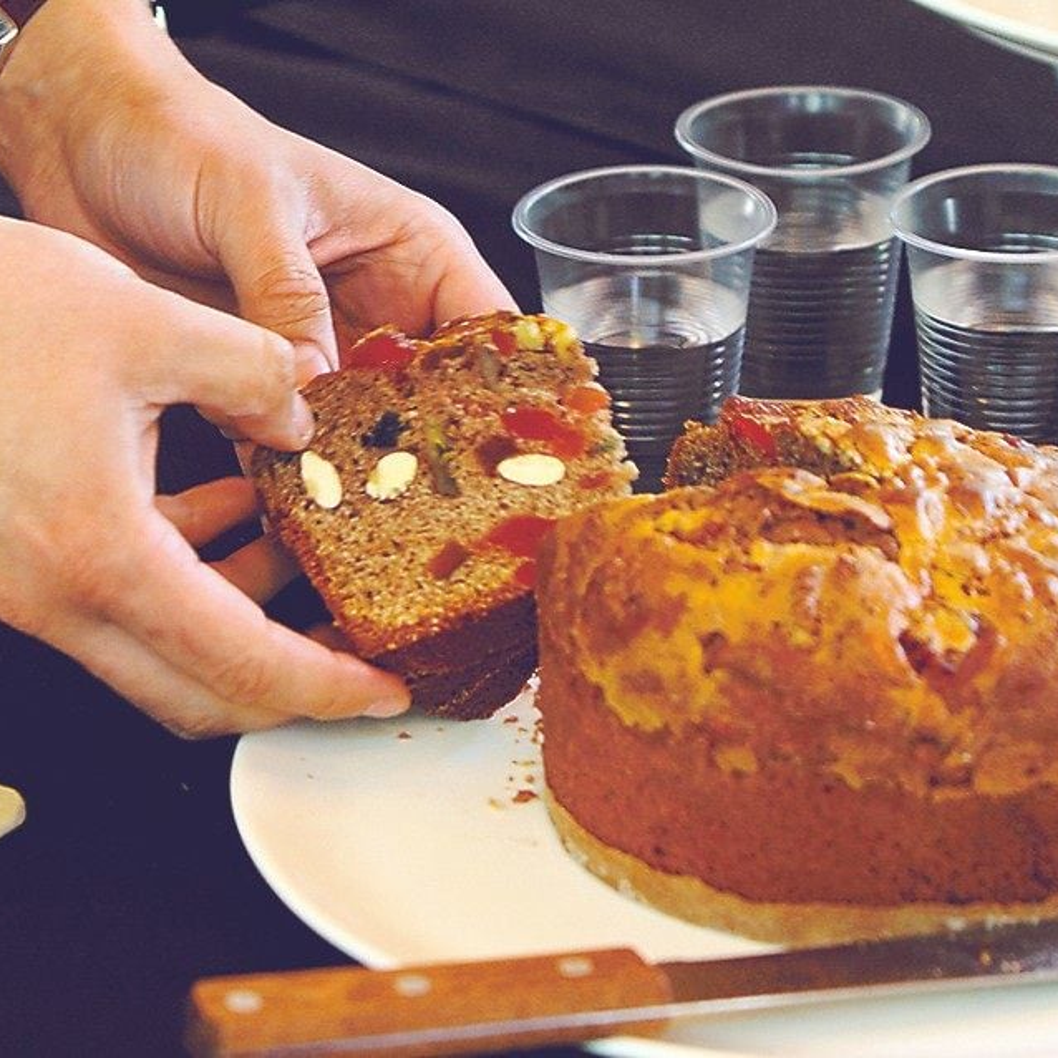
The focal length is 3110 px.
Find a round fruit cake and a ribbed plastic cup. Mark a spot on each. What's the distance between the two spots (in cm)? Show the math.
Round fruit cake: at (896, 679), depth ≈ 74.2 cm
Ribbed plastic cup: at (650, 289), depth ≈ 95.5 cm
Difference across the image ≈ 12.1 cm
Depth difference = 95.5 − 74.2 = 21.3 cm
Total distance = √(difference across the image² + depth difference²) = √(12.1² + 21.3²) = 24.5 cm
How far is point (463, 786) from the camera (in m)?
0.826
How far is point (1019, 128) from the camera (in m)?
1.176
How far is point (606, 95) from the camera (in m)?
1.212
